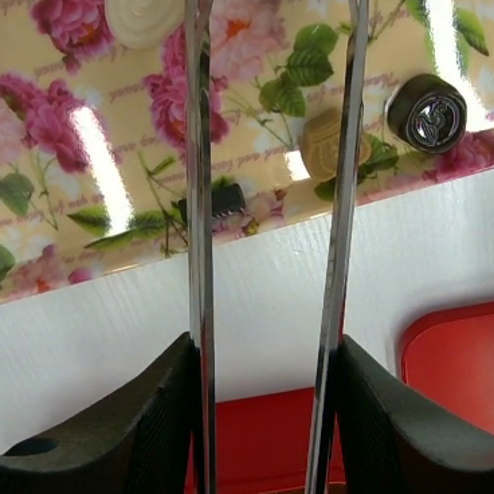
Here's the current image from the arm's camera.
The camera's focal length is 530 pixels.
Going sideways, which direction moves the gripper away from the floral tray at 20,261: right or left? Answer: right
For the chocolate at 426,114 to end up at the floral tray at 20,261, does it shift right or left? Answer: left
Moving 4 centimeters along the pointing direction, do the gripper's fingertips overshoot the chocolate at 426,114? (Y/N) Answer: N
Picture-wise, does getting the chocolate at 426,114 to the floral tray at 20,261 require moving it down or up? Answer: down
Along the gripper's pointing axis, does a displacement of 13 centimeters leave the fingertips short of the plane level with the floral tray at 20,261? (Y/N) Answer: N
